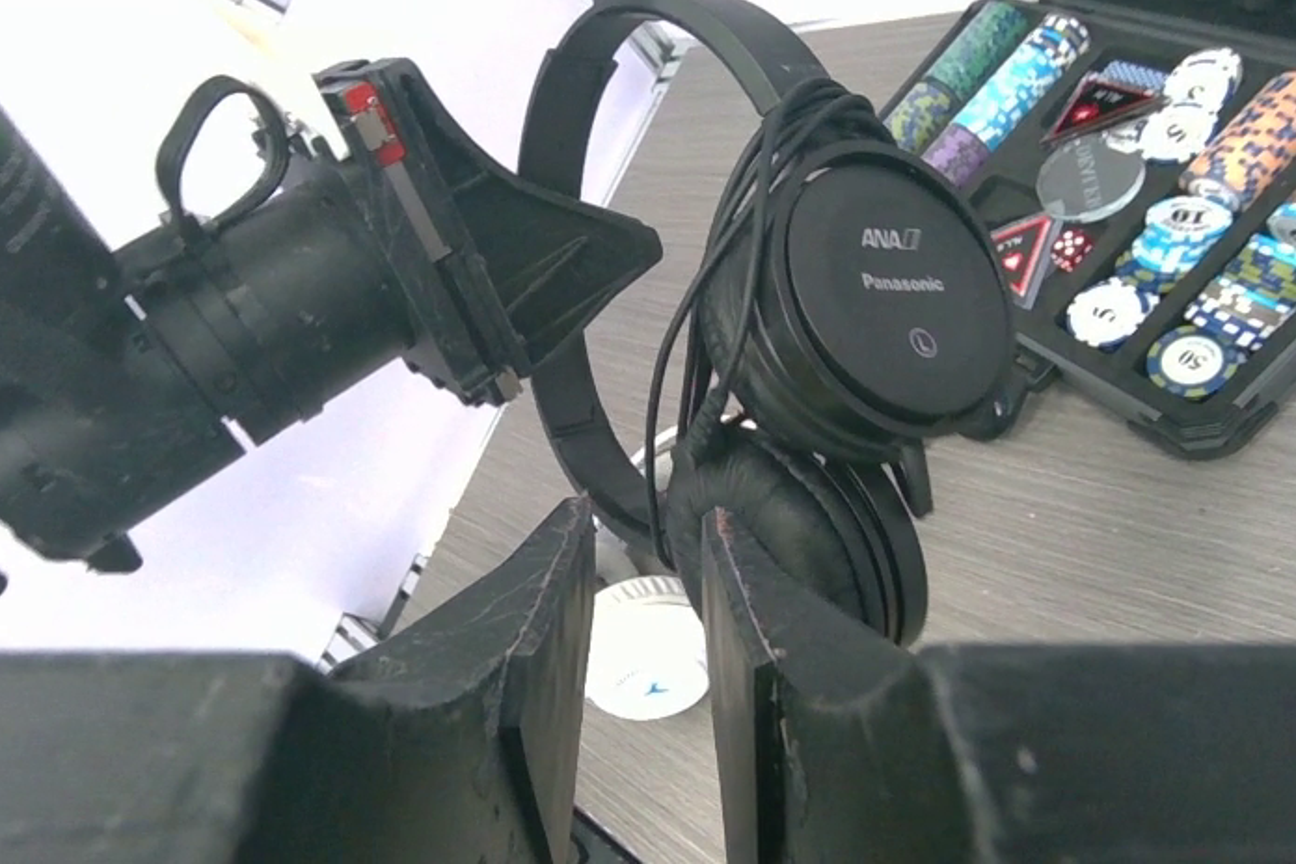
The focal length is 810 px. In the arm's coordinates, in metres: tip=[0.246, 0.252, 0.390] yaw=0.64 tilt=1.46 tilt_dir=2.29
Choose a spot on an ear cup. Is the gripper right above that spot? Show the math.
Ear cup: at (755, 481)
Going straight down, the gripper lands at: (1082, 776)
Offset right in the image ≈ 0.005 m (as if seen from straight overhead; perspective puts the point's pixel left of the landing spot)
Offset up in the image ≈ 0.022 m
Image right, in the arm's axes = (cos(yaw), sin(yaw)) = (cos(0.64), sin(0.64)) = (0.802, 0.597)
Image up, in the arm's axes = (-sin(yaw), cos(yaw)) = (-0.597, 0.802)
Move = offset right · image right + offset up · image up = 0.005 · (0.802, 0.597) + 0.022 · (-0.597, 0.802) = (-0.009, 0.021) m
Target = tip + move = (0.246, 0.252) + (-0.009, 0.021) = (0.237, 0.273) m
Distance to move = √((-0.009)² + 0.021²) = 0.023 m
Lined up (within 0.02 m)? 0.023 ≥ 0.02, so no
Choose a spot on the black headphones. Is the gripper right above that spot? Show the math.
Black headphones: at (848, 304)
Going straight down, the gripper lands at: (1082, 776)
Offset right in the image ≈ 0.039 m (as if seen from straight overhead; perspective puts the point's pixel left of the landing spot)
Offset up in the image ≈ 0.043 m
Image right, in the arm's axes = (cos(yaw), sin(yaw)) = (cos(0.64), sin(0.64)) = (0.802, 0.597)
Image up, in the arm's axes = (-sin(yaw), cos(yaw)) = (-0.597, 0.802)
Move = offset right · image right + offset up · image up = 0.039 · (0.802, 0.597) + 0.043 · (-0.597, 0.802) = (0.006, 0.058) m
Target = tip + move = (0.246, 0.252) + (0.006, 0.058) = (0.252, 0.310) m
Distance to move = √(0.006² + 0.058²) = 0.058 m
Lined up (within 0.02 m)? 0.058 ≥ 0.02, so no
